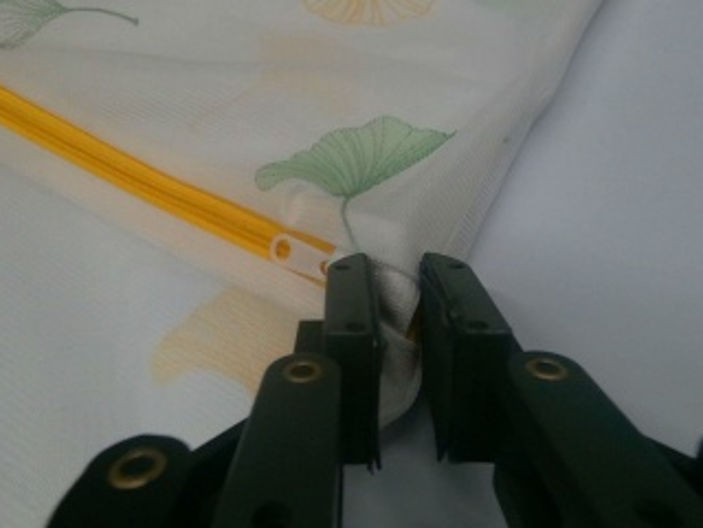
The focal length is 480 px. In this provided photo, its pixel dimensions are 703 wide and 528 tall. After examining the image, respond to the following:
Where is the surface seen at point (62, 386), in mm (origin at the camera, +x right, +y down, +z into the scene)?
(-75, 31, 123)

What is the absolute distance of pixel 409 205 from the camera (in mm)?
133

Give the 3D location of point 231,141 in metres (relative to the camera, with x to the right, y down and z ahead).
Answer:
(-0.043, -0.043, 0.169)

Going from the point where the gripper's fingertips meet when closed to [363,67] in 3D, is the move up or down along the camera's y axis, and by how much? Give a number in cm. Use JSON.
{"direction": "up", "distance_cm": 8.3}

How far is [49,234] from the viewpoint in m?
0.16

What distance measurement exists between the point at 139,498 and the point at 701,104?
20.2 centimetres

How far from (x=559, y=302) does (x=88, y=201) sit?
0.516 ft

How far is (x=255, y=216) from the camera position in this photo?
0.455 ft

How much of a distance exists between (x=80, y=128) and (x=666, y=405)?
0.690 feet

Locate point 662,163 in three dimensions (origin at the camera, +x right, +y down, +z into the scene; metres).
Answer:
(0.101, -0.033, 0.154)

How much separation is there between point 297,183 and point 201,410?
7.3 cm

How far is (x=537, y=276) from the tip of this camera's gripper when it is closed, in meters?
0.05

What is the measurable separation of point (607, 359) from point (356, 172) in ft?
0.30

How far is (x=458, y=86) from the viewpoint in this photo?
0.17 meters

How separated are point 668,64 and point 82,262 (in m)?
0.22

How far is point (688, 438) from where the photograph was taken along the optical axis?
0.12m

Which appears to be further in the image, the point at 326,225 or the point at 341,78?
the point at 341,78

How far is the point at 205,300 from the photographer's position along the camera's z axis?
13.1 centimetres

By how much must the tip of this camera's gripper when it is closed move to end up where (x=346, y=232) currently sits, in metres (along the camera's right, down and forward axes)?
(-0.011, -0.015, 0.014)

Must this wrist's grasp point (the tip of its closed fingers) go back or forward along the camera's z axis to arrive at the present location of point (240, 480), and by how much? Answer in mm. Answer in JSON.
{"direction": "back", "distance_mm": 62}

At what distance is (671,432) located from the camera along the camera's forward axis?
118 millimetres

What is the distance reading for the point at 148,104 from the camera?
0.18 m

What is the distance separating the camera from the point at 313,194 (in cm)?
14.2
